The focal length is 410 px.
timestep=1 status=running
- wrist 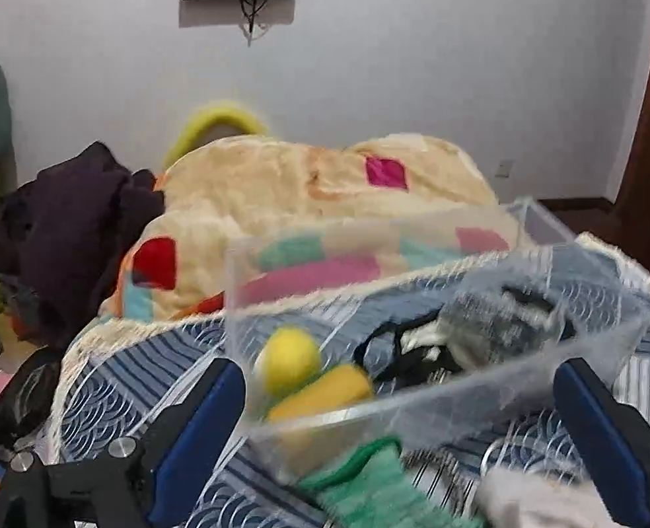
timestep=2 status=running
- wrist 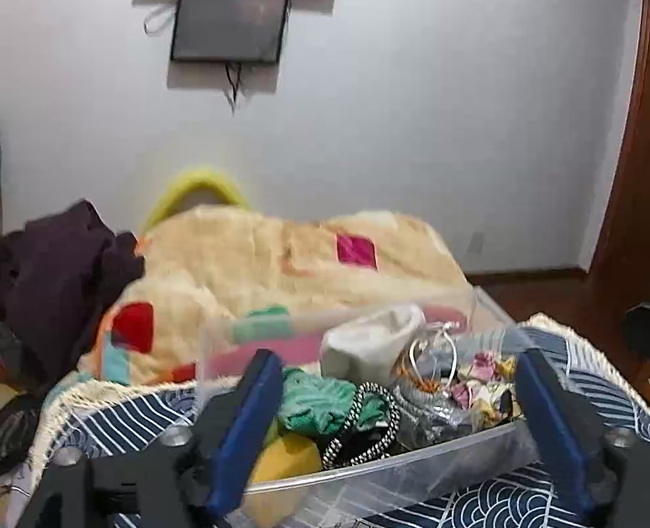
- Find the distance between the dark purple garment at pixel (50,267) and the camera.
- 58.0 centimetres
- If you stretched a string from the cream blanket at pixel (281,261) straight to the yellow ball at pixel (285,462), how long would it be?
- 54.6 centimetres
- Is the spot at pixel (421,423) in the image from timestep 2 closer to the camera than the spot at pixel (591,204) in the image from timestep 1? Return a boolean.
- true
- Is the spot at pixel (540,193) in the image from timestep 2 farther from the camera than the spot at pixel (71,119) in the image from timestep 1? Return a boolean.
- true
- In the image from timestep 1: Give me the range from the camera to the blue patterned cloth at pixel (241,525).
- 19.8 centimetres
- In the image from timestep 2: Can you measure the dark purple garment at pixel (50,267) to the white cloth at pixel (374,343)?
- 58.4 centimetres
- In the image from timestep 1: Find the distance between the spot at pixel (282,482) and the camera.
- 21.9 centimetres
